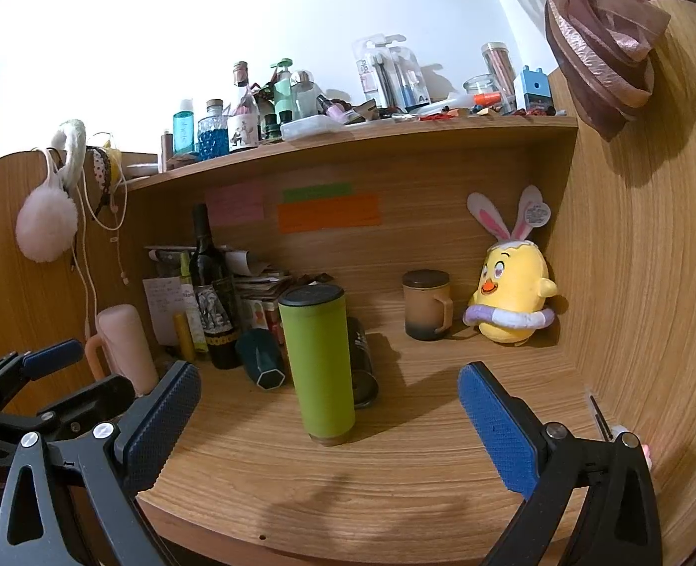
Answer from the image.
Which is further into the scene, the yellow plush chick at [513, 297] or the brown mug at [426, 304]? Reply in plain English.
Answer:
Of the yellow plush chick at [513, 297] and the brown mug at [426, 304], the one sitting further away is the brown mug.
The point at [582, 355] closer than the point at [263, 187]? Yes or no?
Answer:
Yes
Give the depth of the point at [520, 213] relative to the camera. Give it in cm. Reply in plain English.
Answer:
From the lens, the point at [520, 213] is about 50.0 centimetres away.
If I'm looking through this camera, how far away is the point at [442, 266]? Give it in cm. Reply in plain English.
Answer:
Relative to the camera, the point at [442, 266] sits at a depth of 60.5 centimetres.
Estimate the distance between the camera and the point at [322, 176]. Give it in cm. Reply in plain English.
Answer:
Along the camera's viewing axis, the point at [322, 176] is 59.2 centimetres out.
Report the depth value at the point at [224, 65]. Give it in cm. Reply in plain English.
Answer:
The point at [224, 65] is at a depth of 55.1 centimetres.
